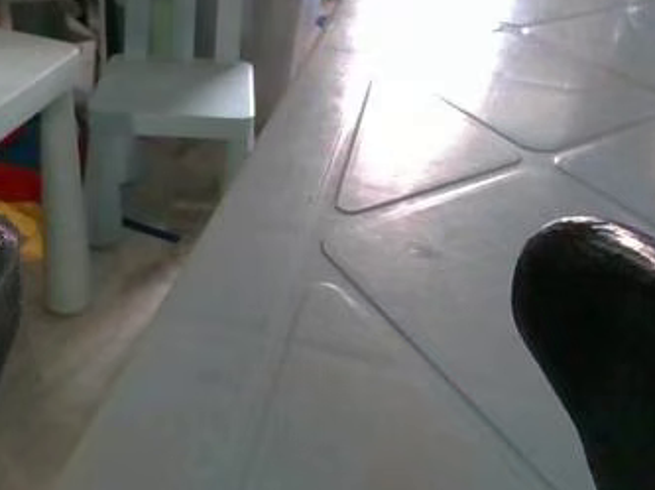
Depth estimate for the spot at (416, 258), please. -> Looks like 23.3 cm.
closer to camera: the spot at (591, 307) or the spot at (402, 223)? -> The spot at (591, 307).
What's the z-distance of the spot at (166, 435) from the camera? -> The spot at (166, 435) sits about 16.2 cm away.
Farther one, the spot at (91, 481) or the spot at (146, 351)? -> It would be the spot at (146, 351).
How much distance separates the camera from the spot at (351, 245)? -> 23.4 cm, roughly.
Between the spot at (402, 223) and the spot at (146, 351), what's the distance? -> Somewhere around 9.8 cm.
